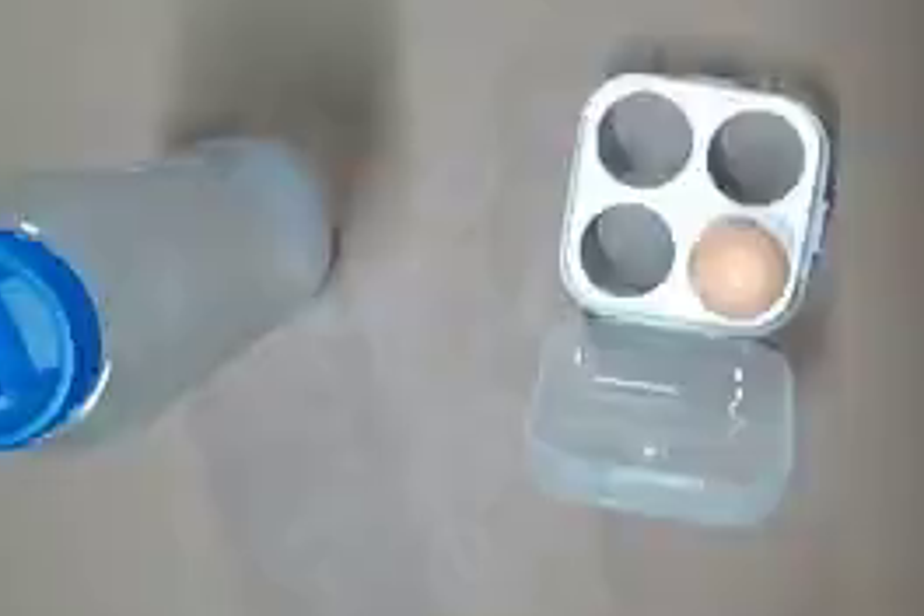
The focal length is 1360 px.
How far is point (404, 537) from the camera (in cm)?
64.6
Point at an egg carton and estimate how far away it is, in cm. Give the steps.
Position in the image: (677, 155)
Endpoints: (567, 186), (820, 222)
Apparent size = √((820 − 567)² + (222 − 186)²) = 256 px
Real size ≈ 10.8 cm
Depth = focal length × real size ÷ apparent size = 1360 × 10.8 ÷ 256 = 57.4 cm
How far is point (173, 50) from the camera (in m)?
0.599
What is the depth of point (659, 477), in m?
0.506
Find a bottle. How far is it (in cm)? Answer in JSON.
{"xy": [64, 302], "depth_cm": 38.3}
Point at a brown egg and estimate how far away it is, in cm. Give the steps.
Position in the image: (740, 267)
Endpoints: (703, 234), (772, 303)
Apparent size = √((772 − 703)² + (303 − 234)²) = 98 px
Real size ≈ 4.1 cm
Depth = focal length × real size ÷ apparent size = 1360 × 4.1 ÷ 98 = 56.9 cm
